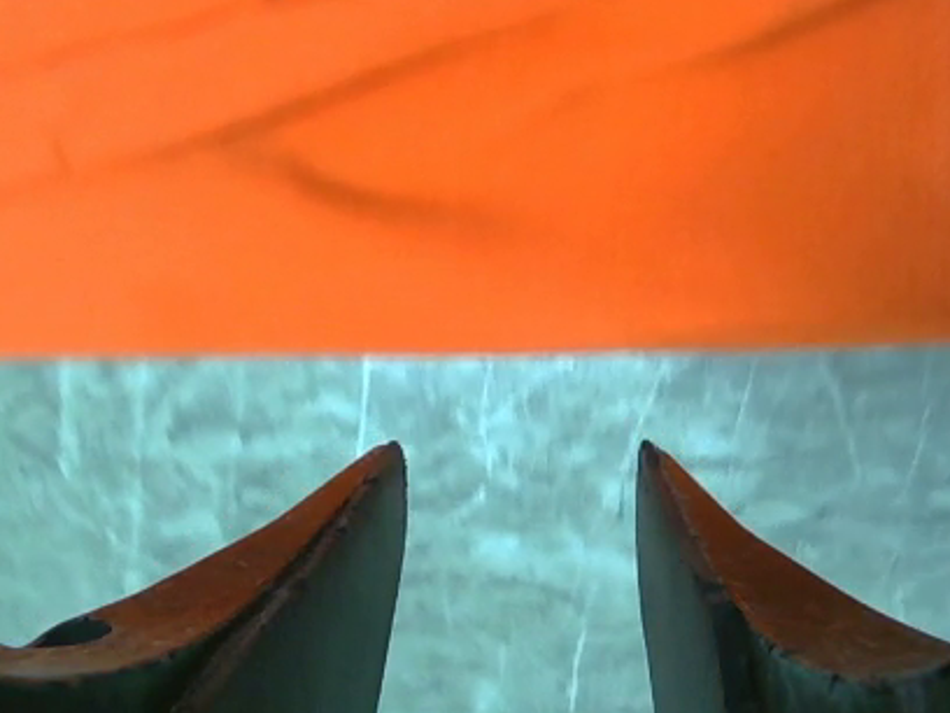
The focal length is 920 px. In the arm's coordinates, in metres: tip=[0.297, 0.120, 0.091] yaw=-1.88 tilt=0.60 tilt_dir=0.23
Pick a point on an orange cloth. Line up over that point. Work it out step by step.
Orange cloth: pixel (154, 75)
Going straight down, the gripper lands at: (634, 326)
Offset right in the image ≈ -0.123 m
Offset up in the image ≈ 0.055 m
Image right, in the arm's axes = (cos(yaw), sin(yaw)) = (cos(-1.88), sin(-1.88)) = (-0.304, -0.953)
Image up, in the arm's axes = (-sin(yaw), cos(yaw)) = (0.953, -0.304)
Move = offset right * image right + offset up * image up = -0.123 * (-0.304, -0.953) + 0.055 * (0.953, -0.304) = (0.090, 0.100) m
Target = tip + move = (0.297, 0.120) + (0.090, 0.100) = (0.387, 0.220) m
Length of the move = sqrt(0.090^2 + 0.100^2) = 0.135 m
Lined up already (within 0.02 m)? 0.135 >= 0.02, so no
